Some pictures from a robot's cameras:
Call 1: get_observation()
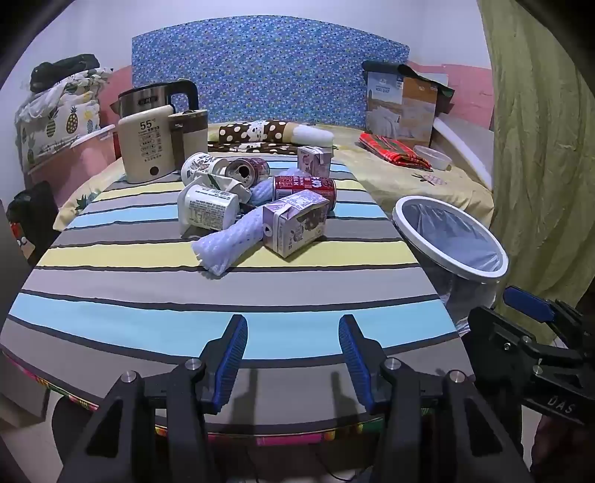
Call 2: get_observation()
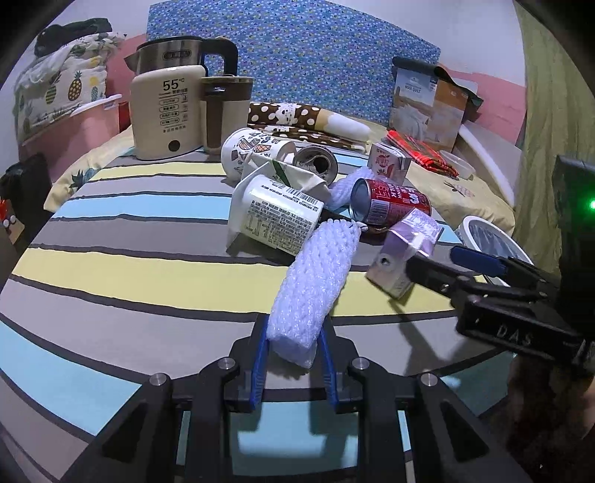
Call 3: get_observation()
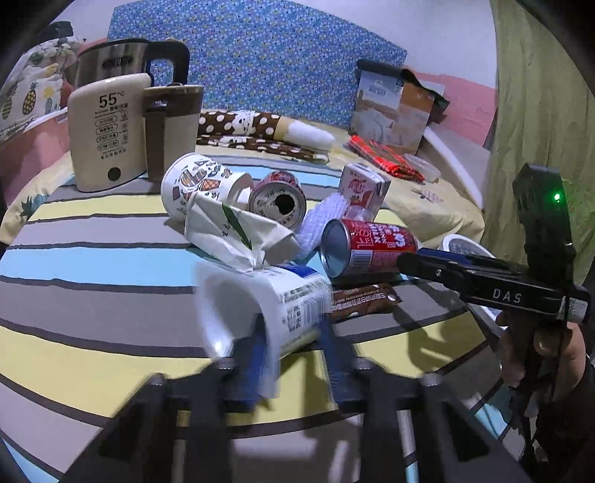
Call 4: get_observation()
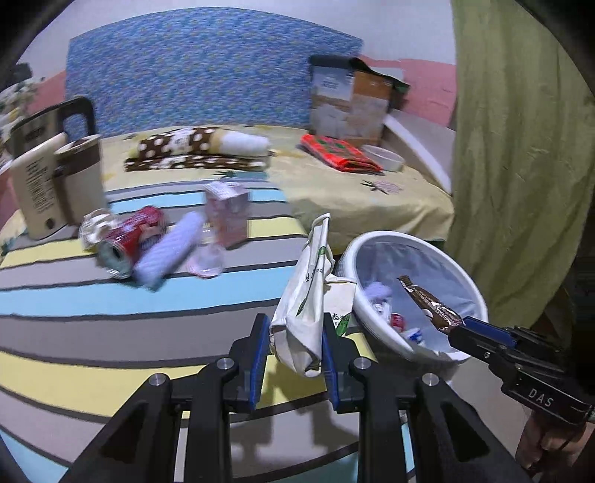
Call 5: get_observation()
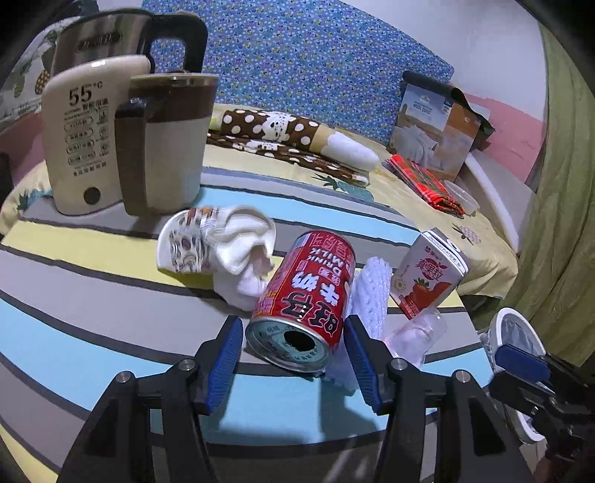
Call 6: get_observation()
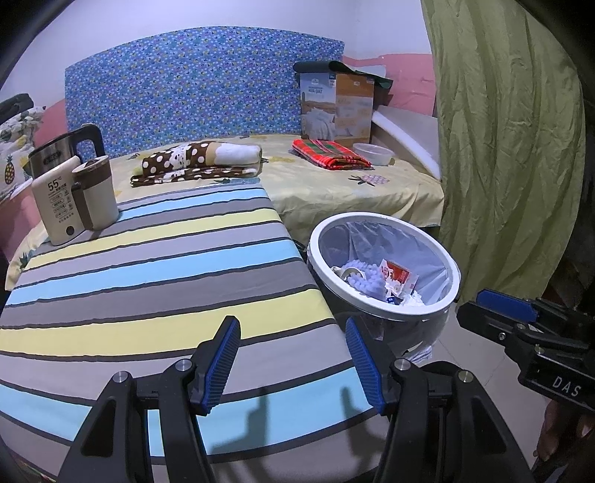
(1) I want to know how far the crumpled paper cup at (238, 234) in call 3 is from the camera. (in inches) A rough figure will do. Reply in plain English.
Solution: Somewhere near 7 inches.
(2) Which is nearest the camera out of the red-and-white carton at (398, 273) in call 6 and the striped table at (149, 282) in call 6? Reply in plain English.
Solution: That's the striped table.
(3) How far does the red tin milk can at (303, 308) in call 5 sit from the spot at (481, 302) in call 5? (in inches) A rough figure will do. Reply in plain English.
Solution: Roughly 44 inches.
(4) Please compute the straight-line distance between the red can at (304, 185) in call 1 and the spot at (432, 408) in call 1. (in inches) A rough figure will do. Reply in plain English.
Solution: About 11 inches.
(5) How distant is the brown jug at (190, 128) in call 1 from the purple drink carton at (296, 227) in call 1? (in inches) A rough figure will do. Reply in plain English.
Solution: Best guess: 13 inches.
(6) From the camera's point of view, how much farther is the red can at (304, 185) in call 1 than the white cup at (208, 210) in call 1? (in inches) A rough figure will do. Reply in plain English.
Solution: I'd say 2 inches.
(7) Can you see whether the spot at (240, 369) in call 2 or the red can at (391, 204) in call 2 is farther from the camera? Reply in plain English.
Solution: Farther: the red can at (391, 204) in call 2
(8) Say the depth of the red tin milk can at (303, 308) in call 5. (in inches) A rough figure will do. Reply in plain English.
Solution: Close to 4 inches.
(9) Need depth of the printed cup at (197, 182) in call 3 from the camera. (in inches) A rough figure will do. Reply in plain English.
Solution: About 7 inches from the camera.
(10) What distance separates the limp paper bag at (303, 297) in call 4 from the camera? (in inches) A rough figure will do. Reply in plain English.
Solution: 5 inches from the camera.
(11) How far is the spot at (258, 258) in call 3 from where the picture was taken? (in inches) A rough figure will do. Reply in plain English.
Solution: Somewhere near 6 inches.
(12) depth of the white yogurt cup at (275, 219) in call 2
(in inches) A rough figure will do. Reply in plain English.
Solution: 6 inches, roughly.
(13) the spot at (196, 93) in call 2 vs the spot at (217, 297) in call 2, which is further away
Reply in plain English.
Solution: The spot at (196, 93) in call 2 lies farther out.
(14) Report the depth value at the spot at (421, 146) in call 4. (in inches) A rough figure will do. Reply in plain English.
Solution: 39 inches.
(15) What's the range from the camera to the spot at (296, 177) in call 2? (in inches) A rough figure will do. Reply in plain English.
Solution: Around 8 inches.
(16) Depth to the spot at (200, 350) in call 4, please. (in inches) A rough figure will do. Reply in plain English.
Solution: Around 7 inches.
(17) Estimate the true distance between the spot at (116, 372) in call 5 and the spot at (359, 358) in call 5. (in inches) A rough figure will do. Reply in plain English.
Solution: approx 5 inches
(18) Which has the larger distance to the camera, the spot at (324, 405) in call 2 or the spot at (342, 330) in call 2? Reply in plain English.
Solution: Probably the spot at (342, 330) in call 2.
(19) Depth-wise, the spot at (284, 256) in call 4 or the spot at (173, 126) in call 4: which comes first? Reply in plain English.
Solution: The spot at (284, 256) in call 4.
